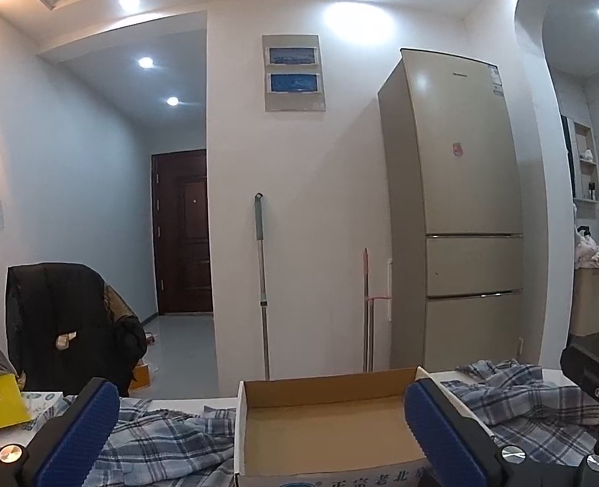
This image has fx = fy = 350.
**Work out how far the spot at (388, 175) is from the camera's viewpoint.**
about 172.9 cm

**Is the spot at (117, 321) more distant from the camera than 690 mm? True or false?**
true

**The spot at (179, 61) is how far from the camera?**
about 240.6 cm

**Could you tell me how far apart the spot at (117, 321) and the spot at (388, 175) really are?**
about 147.8 cm

